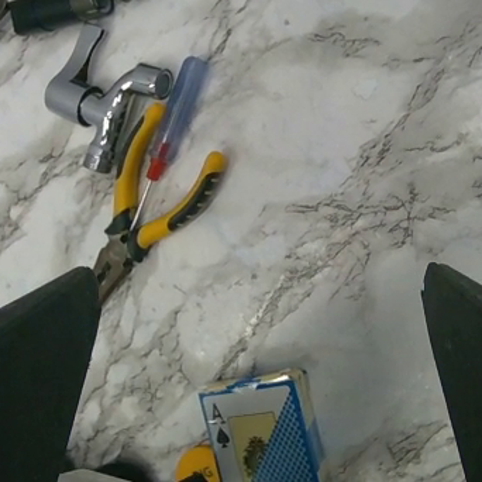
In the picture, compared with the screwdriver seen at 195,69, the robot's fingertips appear lower.
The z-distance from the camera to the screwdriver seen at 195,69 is 34.9 cm.
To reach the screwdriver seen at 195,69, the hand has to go left.
